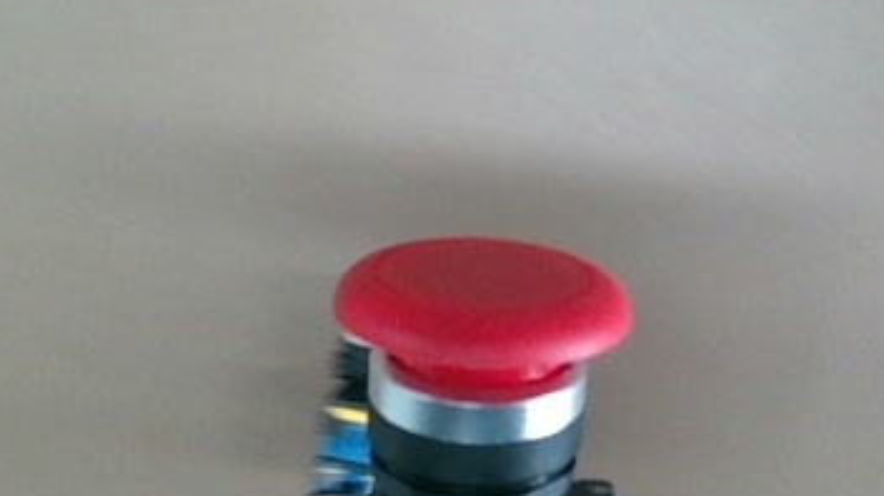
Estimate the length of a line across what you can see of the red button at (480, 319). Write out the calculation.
Physical size ≈ 3.8 cm
Edge pixels: (339, 319), (629, 319)
Size in the image = 629 − 339 = 290 px
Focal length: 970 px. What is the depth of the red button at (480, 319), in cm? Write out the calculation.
Distance = focal length × physical size ÷ size in the image = 970 × 3.8 ÷ 290 = 12.7 cm
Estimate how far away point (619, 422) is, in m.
0.375
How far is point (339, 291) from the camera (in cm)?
13.2
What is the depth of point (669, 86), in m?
0.354
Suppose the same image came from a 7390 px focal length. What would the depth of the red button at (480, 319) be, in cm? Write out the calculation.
Distance = focal length × physical size ÷ size in the image = 7390 × 3.8 ÷ 290 = 96.8 cm
